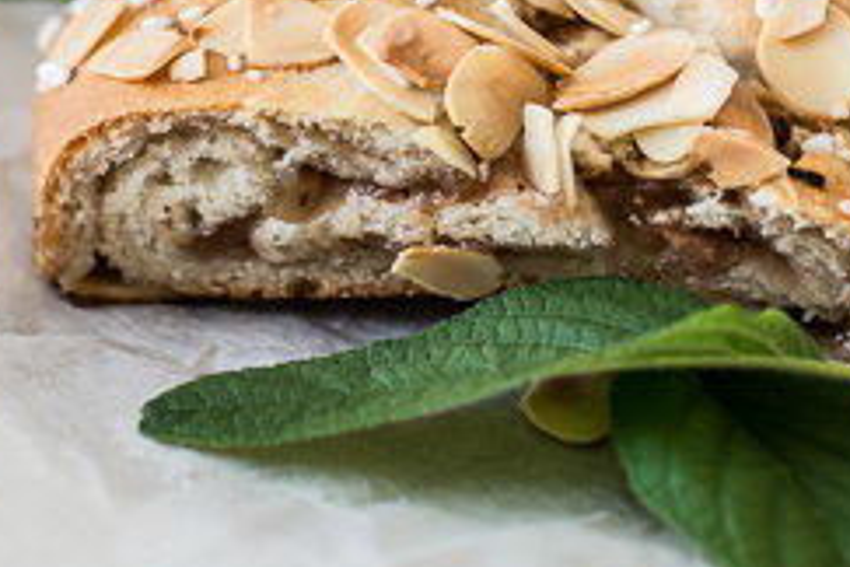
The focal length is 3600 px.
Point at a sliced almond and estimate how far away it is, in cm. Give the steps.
Location: (669, 99)
Edge pixels: (589, 131), (732, 75)
Size in the image = √((732 − 589)² + (131 − 75)²) = 154 px
Actual size ≈ 1.7 cm
Distance = focal length × actual size ÷ size in the image = 3600 × 1.7 ÷ 154 = 39.7 cm
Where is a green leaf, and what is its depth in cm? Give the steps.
Location: (477, 365)
Edge pixels: (141, 421), (785, 316)
Size in the image = √((785 − 141)² + (421 − 316)²) = 653 px
Actual size ≈ 7.0 cm
Distance = focal length × actual size ÷ size in the image = 3600 × 7.0 ÷ 653 = 38.6 cm
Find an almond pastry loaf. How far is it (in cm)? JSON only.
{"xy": [603, 5], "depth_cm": 41.2}
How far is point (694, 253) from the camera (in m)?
0.401
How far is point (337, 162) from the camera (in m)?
0.401
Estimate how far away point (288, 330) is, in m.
0.415
